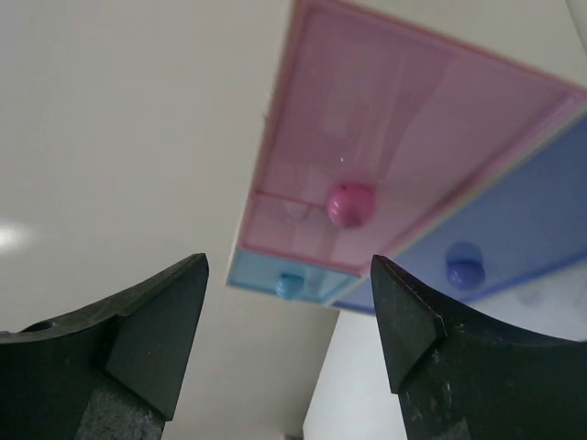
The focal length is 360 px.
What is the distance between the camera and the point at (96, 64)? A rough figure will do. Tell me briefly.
Approximately 46 cm.
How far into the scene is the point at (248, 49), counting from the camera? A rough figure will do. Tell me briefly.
Maybe 48 cm.
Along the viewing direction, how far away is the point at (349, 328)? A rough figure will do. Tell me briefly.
Approximately 45 cm.
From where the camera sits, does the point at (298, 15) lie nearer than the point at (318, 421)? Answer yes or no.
yes
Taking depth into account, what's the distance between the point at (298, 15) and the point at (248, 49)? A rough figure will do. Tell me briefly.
44 cm
